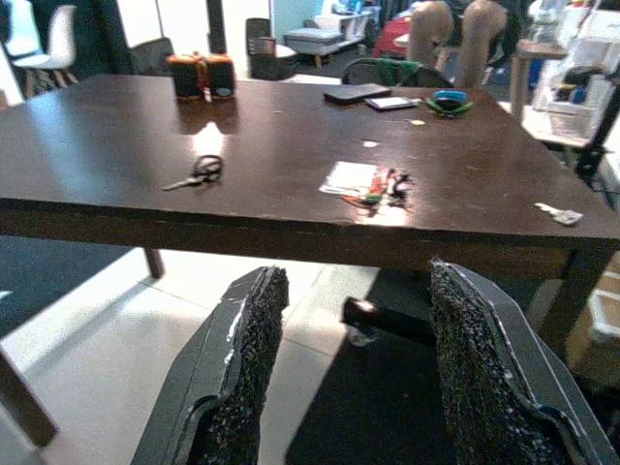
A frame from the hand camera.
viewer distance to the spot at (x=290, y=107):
82.8 cm.
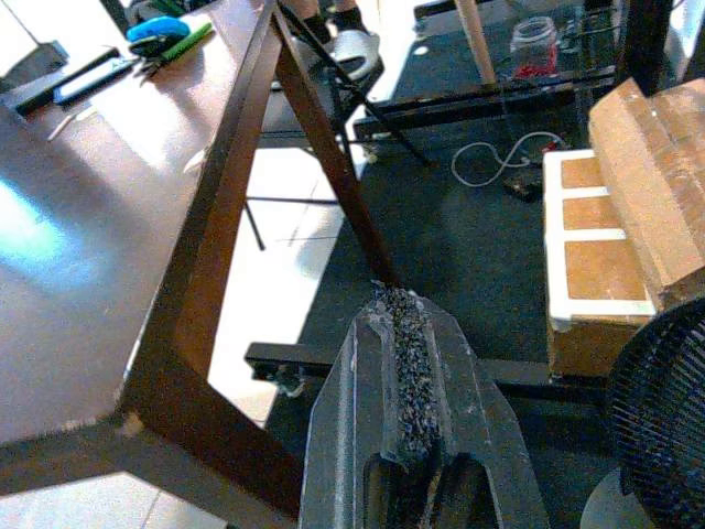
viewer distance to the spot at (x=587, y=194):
71.0 cm.
